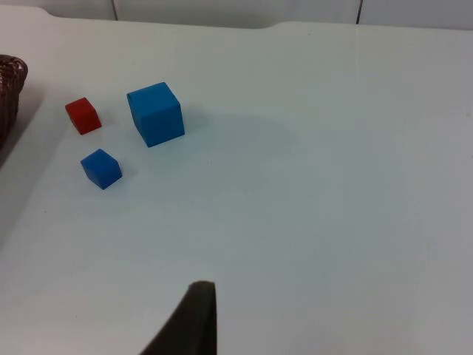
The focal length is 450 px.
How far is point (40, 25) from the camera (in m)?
0.74
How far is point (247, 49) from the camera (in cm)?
68.7
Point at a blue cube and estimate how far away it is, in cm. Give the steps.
Location: (155, 107)
Edges: (148, 86), (166, 140)
Apparent size = √((166 - 148)² + (140 - 86)²) = 57 px
Physical size ≈ 6.7 cm
Distance from the camera = focal length · physical size / apparent size = 450 · 6.7 / 57 = 52.9 cm
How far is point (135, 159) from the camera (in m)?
0.54
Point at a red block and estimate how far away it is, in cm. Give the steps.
Location: (83, 114)
Edges: (76, 101), (90, 130)
Apparent size = √((90 - 76)² + (130 - 101)²) = 32 px
Physical size ≈ 3.9 cm
Distance from the camera = focal length · physical size / apparent size = 450 · 3.9 / 32 = 54.8 cm
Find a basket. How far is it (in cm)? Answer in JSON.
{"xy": [13, 69], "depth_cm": 54.2}
